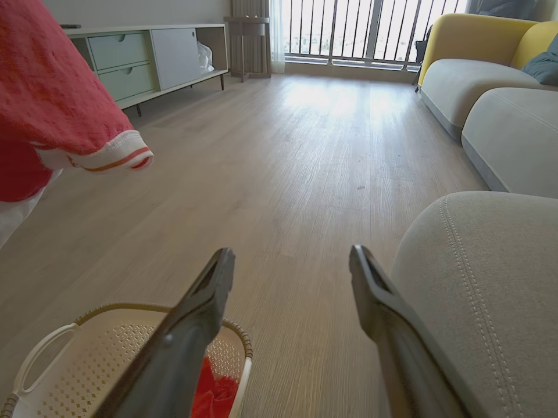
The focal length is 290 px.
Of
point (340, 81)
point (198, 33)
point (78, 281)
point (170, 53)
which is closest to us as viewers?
point (78, 281)

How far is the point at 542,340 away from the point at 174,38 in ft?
6.689

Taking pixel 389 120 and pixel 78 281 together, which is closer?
pixel 78 281

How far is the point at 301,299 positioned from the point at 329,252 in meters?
0.185

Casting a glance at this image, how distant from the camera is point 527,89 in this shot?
1.135 metres

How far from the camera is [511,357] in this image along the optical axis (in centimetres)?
21.8

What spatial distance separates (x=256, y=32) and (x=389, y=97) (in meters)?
1.425

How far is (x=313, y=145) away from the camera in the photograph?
4.813 ft

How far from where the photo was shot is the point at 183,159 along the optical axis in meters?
1.317

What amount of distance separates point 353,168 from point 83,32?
1.261m

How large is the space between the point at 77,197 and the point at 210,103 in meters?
1.336

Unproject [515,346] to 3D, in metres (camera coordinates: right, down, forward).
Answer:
(0.192, 0.112, 0.223)

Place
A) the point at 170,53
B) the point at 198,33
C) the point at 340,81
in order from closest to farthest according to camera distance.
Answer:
the point at 170,53 → the point at 198,33 → the point at 340,81

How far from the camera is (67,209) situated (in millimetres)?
991

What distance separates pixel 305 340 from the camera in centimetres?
59.0

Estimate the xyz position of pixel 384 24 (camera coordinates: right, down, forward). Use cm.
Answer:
(111.2, -194.8, 296.5)

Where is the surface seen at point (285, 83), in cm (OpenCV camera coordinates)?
(6.5, -120.4, 276.4)

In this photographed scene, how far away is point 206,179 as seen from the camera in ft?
3.817

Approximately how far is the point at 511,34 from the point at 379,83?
3.683 ft

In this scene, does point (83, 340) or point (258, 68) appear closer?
point (83, 340)

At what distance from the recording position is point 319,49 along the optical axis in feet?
10.631

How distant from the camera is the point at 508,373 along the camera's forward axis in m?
0.212

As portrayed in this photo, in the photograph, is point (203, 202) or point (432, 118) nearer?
point (203, 202)
